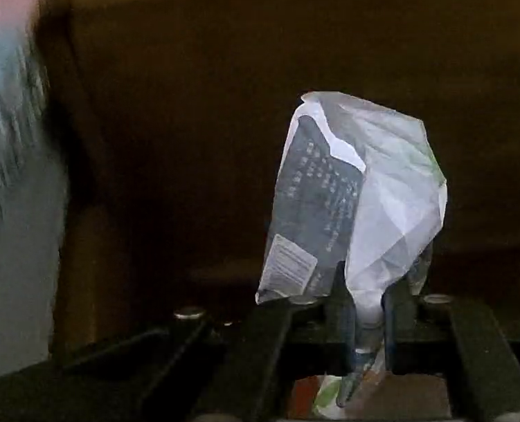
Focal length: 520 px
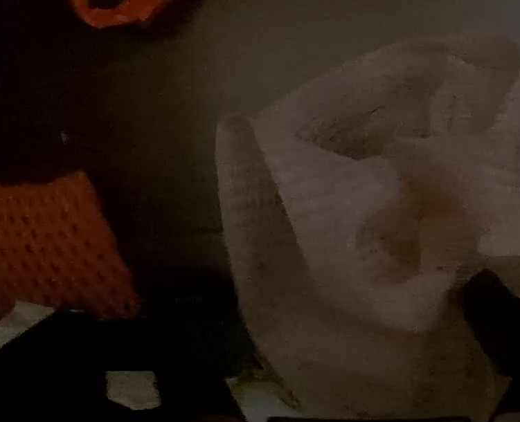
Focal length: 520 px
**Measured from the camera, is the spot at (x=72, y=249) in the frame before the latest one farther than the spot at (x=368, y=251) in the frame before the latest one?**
Yes.

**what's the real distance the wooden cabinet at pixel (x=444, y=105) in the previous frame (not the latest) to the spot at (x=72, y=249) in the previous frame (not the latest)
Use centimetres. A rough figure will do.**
Roughly 29 cm.

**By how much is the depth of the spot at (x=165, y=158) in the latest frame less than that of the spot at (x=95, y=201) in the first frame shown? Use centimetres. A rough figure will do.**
21 cm.

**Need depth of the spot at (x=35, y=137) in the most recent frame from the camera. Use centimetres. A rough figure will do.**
Roughly 21 cm.

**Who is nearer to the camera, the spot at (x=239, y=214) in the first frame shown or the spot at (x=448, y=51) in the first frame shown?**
The spot at (x=448, y=51) in the first frame shown.

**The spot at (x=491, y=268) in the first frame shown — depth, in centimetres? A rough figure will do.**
Roughly 60 cm.

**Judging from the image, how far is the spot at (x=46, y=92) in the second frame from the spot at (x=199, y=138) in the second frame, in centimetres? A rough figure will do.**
Roughly 7 cm.

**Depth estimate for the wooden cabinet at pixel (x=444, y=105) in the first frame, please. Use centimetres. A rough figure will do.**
Roughly 35 cm.

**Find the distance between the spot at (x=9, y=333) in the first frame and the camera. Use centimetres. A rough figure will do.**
Roughly 27 cm.

